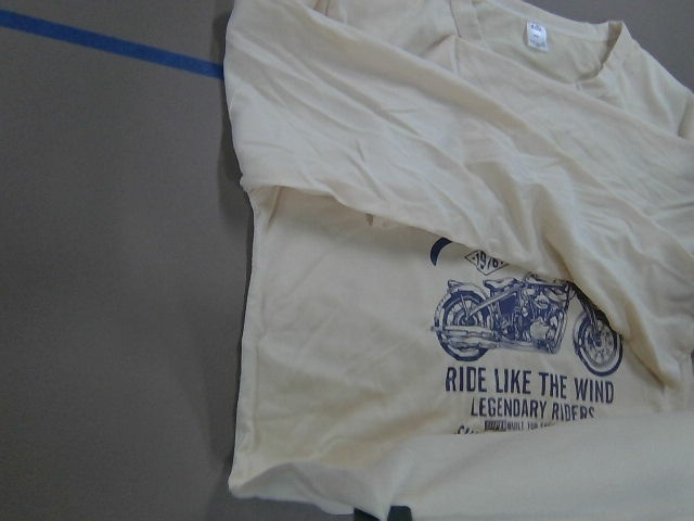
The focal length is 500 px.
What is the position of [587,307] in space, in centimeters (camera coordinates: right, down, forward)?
(19.2, 3.5, 40.3)

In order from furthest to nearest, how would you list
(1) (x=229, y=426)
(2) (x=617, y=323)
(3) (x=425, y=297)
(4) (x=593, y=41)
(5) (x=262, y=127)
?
(4) (x=593, y=41), (2) (x=617, y=323), (3) (x=425, y=297), (5) (x=262, y=127), (1) (x=229, y=426)

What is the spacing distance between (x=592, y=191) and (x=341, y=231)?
227 millimetres

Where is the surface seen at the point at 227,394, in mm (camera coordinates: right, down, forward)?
(-71, 77, 297)

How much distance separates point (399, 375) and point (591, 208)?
0.726 ft

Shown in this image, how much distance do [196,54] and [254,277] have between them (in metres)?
0.147

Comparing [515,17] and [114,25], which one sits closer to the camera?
[114,25]

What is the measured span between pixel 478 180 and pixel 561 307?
11.9 centimetres

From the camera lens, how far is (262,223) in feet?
1.044

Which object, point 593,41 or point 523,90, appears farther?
point 593,41

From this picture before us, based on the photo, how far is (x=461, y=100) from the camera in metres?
0.385

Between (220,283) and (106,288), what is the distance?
63mm

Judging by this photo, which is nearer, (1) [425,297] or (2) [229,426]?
(2) [229,426]

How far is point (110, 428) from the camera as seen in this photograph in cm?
27.5

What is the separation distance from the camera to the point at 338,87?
0.351 meters

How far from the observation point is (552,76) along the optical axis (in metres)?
0.424

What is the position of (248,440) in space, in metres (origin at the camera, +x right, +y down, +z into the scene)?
(-0.058, 0.103, 0.295)

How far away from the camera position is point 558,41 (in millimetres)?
430

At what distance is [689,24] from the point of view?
1.641ft

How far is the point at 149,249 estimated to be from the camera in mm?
295

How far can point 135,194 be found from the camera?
0.973 ft

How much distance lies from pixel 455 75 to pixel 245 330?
0.248 m

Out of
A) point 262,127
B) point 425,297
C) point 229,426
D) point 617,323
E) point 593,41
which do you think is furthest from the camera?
point 593,41
